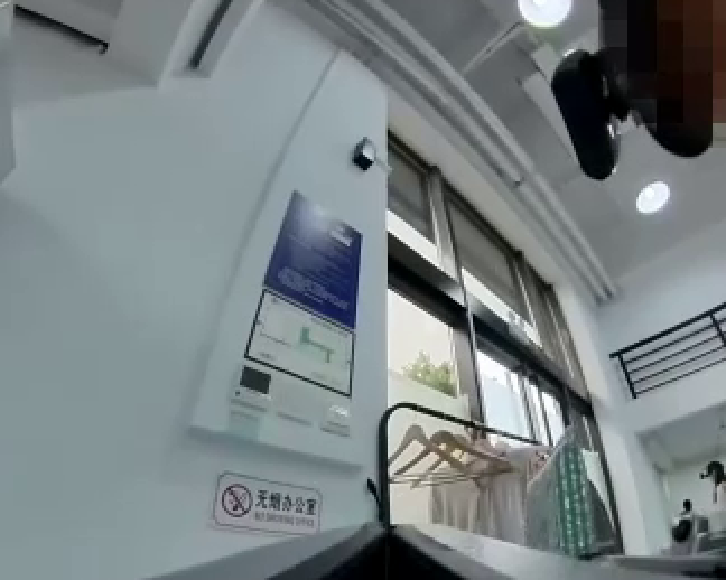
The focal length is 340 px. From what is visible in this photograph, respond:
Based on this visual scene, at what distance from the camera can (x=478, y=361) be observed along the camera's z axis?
2.002m

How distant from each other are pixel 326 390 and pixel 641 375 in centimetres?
566.7

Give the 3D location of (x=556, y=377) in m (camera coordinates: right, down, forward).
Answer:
(1.912, 0.805, 2.945)

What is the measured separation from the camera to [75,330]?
21.92 inches

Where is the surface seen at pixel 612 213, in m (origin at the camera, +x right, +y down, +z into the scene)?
(3.764, -1.322, 4.506)

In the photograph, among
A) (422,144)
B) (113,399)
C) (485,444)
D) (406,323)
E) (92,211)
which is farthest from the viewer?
(422,144)

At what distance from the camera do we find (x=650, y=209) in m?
4.266

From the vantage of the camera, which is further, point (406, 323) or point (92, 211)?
point (406, 323)

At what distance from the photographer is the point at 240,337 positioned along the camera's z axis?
0.751 metres

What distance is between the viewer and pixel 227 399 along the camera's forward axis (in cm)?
64.7

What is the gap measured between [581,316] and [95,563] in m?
5.369

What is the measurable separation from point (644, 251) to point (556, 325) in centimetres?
249.2

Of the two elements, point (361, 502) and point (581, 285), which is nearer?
point (361, 502)

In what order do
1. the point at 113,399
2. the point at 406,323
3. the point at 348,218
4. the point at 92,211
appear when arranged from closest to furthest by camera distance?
the point at 113,399 < the point at 92,211 < the point at 348,218 < the point at 406,323

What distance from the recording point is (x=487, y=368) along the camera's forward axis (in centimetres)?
220.9

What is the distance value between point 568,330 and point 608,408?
1309 mm

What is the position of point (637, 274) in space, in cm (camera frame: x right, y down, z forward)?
(472.0, -47.1, 492.7)

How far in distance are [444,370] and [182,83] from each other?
189.5cm

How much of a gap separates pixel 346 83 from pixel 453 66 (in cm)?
195.5

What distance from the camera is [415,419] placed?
0.966 m

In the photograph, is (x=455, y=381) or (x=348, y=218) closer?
(x=348, y=218)

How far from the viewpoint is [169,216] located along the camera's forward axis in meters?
0.842

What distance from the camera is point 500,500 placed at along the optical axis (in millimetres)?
844
